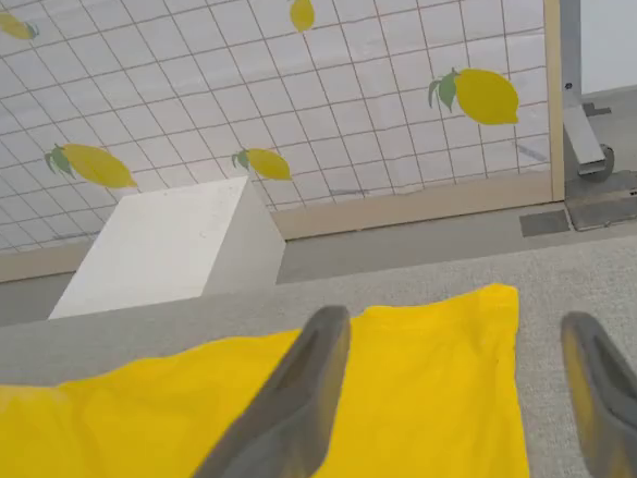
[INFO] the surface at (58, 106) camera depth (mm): 844
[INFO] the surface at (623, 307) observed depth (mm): 231
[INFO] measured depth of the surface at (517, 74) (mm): 673
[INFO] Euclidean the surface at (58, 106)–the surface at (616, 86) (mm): 853
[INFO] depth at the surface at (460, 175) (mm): 801
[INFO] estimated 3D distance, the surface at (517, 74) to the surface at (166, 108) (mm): 484
